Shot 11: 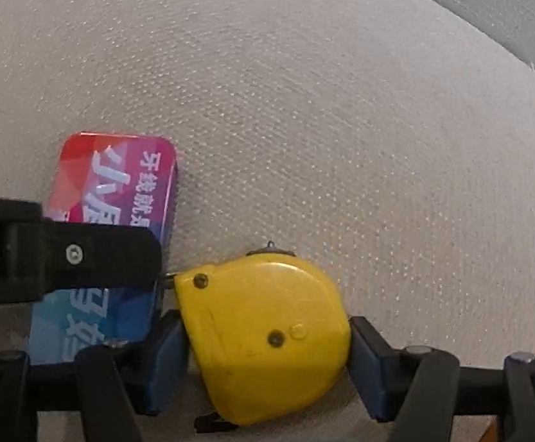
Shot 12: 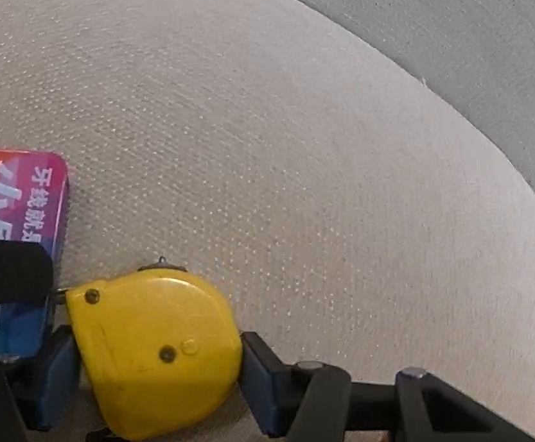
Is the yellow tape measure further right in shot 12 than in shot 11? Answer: no
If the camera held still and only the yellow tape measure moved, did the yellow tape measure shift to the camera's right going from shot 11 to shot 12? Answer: no
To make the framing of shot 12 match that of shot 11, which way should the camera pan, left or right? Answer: left
